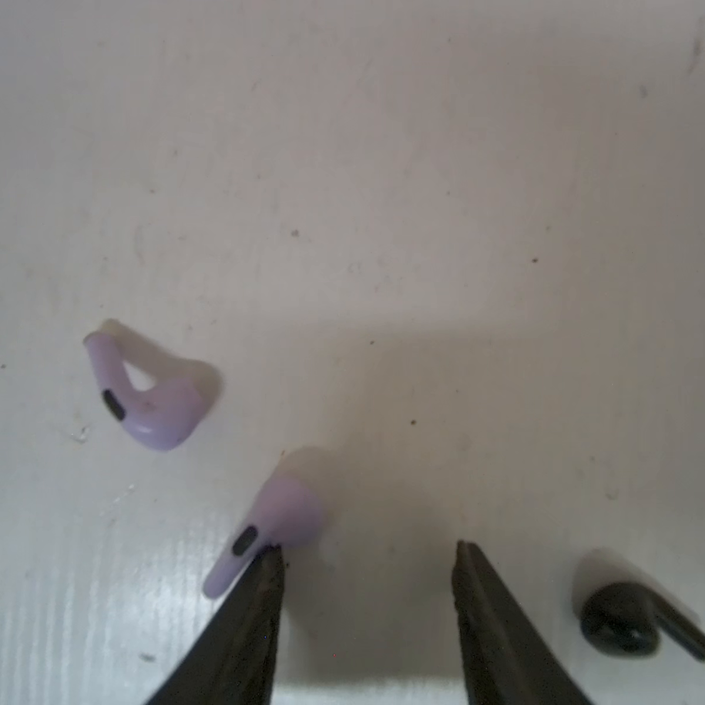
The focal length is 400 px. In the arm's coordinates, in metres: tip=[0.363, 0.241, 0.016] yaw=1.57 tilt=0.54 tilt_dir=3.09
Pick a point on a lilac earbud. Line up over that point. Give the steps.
Lilac earbud: pixel (282, 510)
Going straight down, the gripper lands at: (364, 556)
Offset right in the image ≈ -0.021 m
Offset up in the image ≈ 0.011 m
Image right, in the arm's axes = (cos(yaw), sin(yaw)) = (cos(1.57), sin(1.57)) = (0.001, 1.000)
Image up, in the arm's axes = (-sin(yaw), cos(yaw)) = (-1.000, 0.001)
Move = offset right · image right + offset up · image up = -0.021 · (0.001, 1.000) + 0.011 · (-1.000, 0.001) = (-0.011, -0.021) m
Target = tip + move = (0.363, 0.241) + (-0.011, -0.021) = (0.352, 0.220) m
Length of the move = √((-0.011)² + (-0.021)²) = 0.024 m
Lined up to begin with (within 0.02 m)? 0.024 ≥ 0.02, so no
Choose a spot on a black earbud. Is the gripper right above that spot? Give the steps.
Black earbud: pixel (627, 623)
Going straight down, the gripper lands at: (364, 556)
Offset right in the image ≈ 0.061 m
Offset up in the image ≈ -0.012 m
Image right, in the arm's axes = (cos(yaw), sin(yaw)) = (cos(1.57), sin(1.57)) = (0.001, 1.000)
Image up, in the arm's axes = (-sin(yaw), cos(yaw)) = (-1.000, 0.001)
Move = offset right · image right + offset up · image up = 0.061 · (0.001, 1.000) + (-0.012) · (-1.000, 0.001) = (0.012, 0.061) m
Target = tip + move = (0.363, 0.241) + (0.012, 0.061) = (0.375, 0.302) m
Length of the move = √(0.012² + 0.061²) = 0.062 m
Lined up (within 0.02 m)? 0.062 ≥ 0.02, so no
